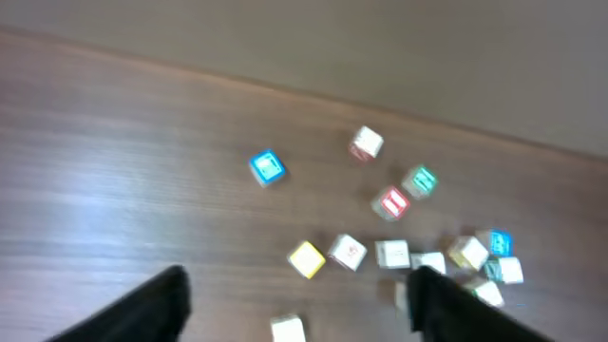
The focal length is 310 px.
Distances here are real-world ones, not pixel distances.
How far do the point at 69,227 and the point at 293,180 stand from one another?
0.262 meters

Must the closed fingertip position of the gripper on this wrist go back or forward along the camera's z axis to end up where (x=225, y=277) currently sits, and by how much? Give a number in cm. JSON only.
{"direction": "forward", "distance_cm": 26.7}

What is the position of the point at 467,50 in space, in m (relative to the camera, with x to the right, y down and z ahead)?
(0.176, -0.131, 0.331)

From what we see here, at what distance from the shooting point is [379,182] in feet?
1.407

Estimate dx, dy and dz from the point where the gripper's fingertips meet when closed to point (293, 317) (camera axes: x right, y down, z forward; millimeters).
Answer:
(-13, 130, 250)

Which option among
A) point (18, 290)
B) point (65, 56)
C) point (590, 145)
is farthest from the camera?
point (590, 145)

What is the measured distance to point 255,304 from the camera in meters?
0.361

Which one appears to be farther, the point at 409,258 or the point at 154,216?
the point at 409,258

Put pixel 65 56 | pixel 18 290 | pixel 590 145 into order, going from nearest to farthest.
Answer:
pixel 18 290 → pixel 65 56 → pixel 590 145

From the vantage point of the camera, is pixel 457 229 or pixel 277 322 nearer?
pixel 277 322

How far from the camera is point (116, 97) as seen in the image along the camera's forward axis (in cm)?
38.9

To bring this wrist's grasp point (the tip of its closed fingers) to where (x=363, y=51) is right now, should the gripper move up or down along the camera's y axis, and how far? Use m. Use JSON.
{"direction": "up", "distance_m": 0.169}

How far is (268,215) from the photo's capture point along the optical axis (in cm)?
39.0

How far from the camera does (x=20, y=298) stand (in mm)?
320

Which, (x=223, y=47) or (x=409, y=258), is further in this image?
(x=409, y=258)

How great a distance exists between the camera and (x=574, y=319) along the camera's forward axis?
43.6cm

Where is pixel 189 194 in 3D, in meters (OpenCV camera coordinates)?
(-0.142, 0.028, 0.378)

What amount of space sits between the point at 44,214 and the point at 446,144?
1.739ft

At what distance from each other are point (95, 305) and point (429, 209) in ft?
1.398

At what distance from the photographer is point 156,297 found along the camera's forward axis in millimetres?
73

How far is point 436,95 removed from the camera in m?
0.414

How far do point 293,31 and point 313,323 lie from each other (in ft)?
1.098

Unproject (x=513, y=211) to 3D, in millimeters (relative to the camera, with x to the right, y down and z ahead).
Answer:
(313, 60, 460)

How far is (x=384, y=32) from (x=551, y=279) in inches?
16.86

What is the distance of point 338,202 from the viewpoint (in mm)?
411

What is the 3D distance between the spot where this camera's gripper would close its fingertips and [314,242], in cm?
30.2

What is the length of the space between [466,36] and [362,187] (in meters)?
0.213
